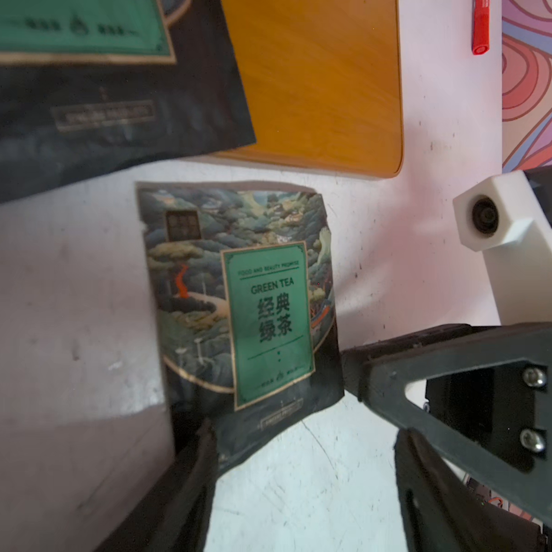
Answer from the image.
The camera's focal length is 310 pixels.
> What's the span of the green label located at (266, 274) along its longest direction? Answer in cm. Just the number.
5.0
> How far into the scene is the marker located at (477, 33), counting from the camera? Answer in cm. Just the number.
32.7
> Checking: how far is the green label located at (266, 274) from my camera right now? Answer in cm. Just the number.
11.1
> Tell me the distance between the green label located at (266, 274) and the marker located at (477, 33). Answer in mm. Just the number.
377
